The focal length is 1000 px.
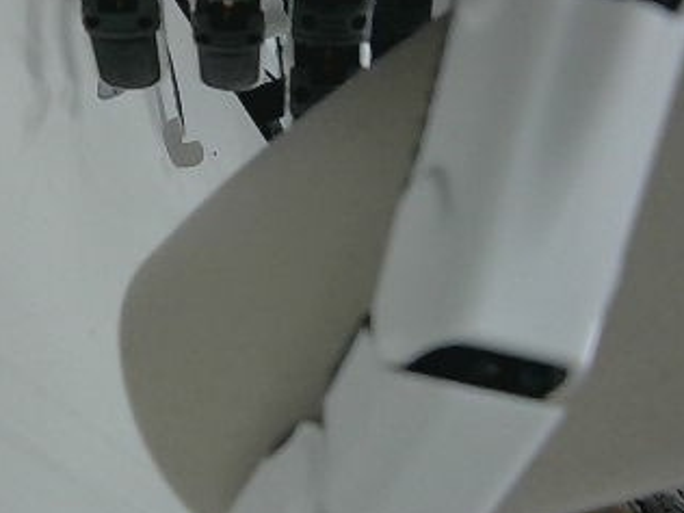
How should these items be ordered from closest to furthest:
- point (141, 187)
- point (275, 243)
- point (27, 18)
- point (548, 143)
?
1. point (548, 143)
2. point (275, 243)
3. point (27, 18)
4. point (141, 187)

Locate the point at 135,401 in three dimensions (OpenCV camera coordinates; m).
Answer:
(-0.028, 0.020, 0.137)

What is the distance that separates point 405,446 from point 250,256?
4.3 centimetres

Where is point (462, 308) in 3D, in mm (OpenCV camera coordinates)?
(9, 4, 82)

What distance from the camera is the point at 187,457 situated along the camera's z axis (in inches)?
5.16

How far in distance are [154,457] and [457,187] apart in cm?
7.0

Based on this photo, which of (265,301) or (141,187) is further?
(141,187)

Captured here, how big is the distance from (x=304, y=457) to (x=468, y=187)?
3.7 centimetres

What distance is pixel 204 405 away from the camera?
12.9cm

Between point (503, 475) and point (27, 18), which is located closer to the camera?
point (503, 475)

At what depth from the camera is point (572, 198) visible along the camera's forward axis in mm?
79

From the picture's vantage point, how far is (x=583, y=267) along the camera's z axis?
8.2 centimetres

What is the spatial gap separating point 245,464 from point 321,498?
0.091 ft

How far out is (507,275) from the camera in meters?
0.081

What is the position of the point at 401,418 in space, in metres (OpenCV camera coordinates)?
(0.005, 0.014, 0.088)

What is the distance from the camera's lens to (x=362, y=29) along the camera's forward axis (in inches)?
8.18

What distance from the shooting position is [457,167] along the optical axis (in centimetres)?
8.2

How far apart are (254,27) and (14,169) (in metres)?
0.247

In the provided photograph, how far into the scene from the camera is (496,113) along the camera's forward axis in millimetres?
78

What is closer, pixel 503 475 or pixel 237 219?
pixel 503 475

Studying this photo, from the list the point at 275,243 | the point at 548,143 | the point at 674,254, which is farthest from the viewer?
the point at 275,243

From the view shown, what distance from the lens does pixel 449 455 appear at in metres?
0.089
